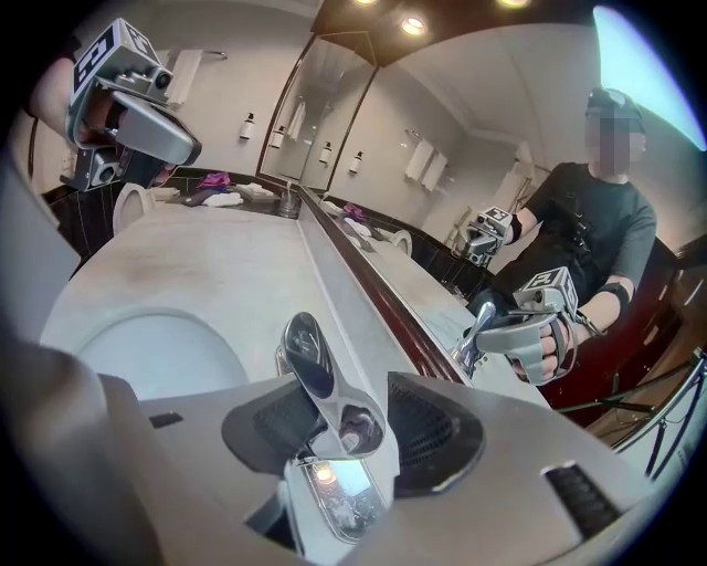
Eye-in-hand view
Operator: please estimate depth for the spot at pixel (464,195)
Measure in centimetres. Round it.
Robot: Approximately 133 cm.
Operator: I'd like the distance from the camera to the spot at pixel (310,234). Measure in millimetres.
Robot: Roughly 510 mm.
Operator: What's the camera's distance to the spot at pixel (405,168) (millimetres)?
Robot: 1226 mm.
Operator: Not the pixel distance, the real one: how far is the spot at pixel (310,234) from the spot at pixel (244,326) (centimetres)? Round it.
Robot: approx 36 cm
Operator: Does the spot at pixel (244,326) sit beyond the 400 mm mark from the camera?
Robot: no
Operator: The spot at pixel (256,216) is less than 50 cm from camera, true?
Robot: no
